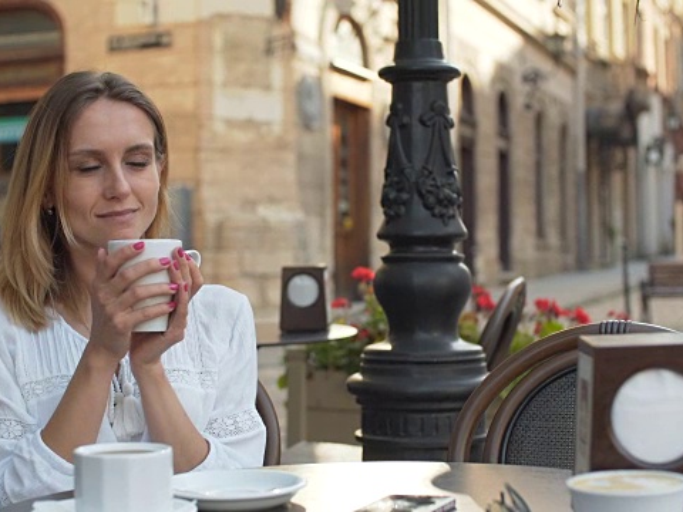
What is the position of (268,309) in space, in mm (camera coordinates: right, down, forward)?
(-770, 561, 13875)

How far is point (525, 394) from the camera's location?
240 centimetres

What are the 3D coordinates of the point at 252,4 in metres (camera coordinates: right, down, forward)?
(-0.95, -2.67, 14.06)

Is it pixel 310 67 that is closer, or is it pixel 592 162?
pixel 310 67

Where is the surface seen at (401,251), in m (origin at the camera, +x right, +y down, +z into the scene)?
(0.18, -0.01, 3.96)

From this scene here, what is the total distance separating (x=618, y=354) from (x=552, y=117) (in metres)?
26.7

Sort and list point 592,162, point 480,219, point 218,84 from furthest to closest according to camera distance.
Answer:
point 592,162, point 480,219, point 218,84

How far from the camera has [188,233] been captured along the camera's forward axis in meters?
13.7

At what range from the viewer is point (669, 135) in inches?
1737

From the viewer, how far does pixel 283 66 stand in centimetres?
1423

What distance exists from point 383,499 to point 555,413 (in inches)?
31.9

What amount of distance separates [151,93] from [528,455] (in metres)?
11.9

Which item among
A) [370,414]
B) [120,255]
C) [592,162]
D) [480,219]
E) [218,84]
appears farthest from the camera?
[592,162]

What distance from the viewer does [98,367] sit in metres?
2.04

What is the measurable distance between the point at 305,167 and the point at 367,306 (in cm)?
888

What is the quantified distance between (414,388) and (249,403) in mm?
1476

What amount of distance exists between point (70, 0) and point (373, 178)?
4341mm

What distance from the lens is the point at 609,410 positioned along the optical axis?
1355mm

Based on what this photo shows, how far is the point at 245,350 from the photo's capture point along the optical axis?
244cm

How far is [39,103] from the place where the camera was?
93.0 inches

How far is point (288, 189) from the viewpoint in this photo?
14.3 metres

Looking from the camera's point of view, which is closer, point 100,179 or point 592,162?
point 100,179

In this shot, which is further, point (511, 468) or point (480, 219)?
point (480, 219)
